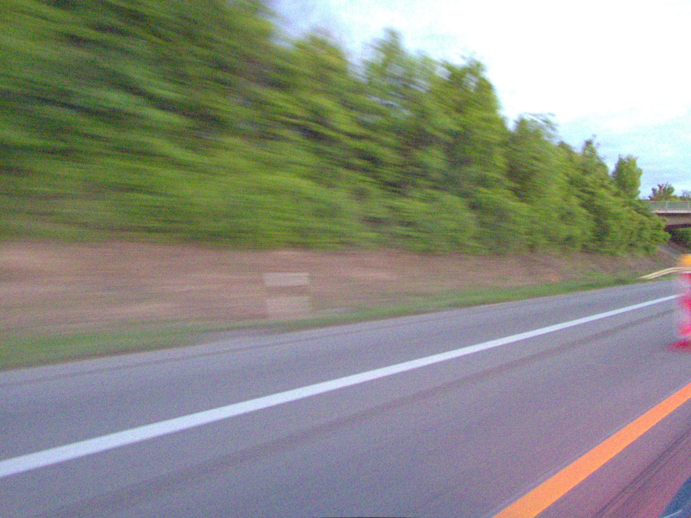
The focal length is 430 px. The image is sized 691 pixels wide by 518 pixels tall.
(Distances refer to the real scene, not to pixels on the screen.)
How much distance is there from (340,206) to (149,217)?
20.8ft

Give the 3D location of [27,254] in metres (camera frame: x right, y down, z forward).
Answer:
(-7.17, -0.11, 10.08)

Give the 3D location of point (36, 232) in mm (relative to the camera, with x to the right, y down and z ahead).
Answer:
(-7341, -621, 10630)

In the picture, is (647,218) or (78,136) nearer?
(78,136)

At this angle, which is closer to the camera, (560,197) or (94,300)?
(94,300)

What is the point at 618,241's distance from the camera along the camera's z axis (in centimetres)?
3605

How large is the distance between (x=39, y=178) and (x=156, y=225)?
298 cm

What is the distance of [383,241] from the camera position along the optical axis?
60.6ft

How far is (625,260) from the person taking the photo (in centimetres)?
3691

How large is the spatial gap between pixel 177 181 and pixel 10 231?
413 centimetres

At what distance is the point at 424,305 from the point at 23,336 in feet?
29.3

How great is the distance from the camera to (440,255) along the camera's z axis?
19928 millimetres

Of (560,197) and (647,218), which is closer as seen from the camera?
(560,197)

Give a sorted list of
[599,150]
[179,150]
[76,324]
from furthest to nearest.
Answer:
[599,150] → [179,150] → [76,324]

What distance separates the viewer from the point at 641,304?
1268cm

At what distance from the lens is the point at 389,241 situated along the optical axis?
59.5 ft

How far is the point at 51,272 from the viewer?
9.95m

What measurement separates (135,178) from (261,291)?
4.56 metres

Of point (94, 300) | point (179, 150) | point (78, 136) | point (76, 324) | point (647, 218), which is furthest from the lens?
point (647, 218)

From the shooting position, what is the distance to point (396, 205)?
61.2ft

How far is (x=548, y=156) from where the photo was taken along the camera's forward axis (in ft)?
91.8

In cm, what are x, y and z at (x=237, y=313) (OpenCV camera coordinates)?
(-264, 130, 1074)

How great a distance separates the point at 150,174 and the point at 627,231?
4143 cm
